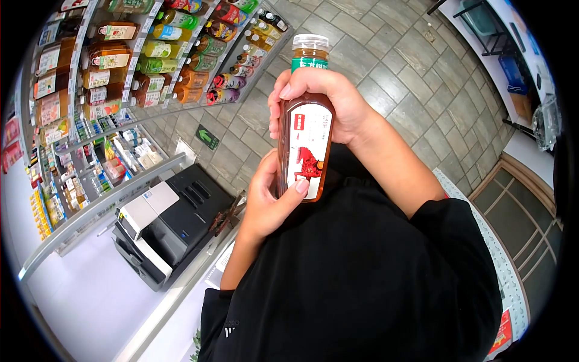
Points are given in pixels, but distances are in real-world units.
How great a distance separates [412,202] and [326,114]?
0.197 metres

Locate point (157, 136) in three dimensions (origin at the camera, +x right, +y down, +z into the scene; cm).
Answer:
(-157.2, -49.8, 180.8)

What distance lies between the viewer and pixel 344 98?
16.2 centimetres

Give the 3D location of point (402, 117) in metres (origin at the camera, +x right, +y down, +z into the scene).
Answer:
(0.826, -0.424, 1.088)

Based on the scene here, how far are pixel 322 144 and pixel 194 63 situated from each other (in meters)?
0.900

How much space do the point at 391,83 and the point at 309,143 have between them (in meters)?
1.238

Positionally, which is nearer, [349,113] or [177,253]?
[349,113]

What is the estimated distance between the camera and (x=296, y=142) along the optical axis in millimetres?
195

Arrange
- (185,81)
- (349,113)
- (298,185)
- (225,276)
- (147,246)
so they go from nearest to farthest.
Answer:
(349,113)
(298,185)
(225,276)
(185,81)
(147,246)

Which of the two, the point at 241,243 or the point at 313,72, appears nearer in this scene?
the point at 313,72

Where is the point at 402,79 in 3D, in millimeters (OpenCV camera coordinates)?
(813, -686, 978)

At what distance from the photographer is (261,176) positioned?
0.255m

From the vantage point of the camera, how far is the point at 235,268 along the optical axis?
0.301 m

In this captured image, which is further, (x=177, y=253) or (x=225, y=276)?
(x=177, y=253)

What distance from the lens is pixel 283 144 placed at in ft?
0.665

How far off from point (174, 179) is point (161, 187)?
6.36 inches

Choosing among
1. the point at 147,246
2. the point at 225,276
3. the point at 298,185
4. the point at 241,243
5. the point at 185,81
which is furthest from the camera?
the point at 147,246

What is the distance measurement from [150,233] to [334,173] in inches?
66.26

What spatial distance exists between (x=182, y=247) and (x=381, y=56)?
6.597 ft

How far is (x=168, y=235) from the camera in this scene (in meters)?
1.184

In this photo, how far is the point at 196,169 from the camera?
1702 mm

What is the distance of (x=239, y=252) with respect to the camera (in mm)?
287

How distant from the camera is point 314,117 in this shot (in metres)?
0.181
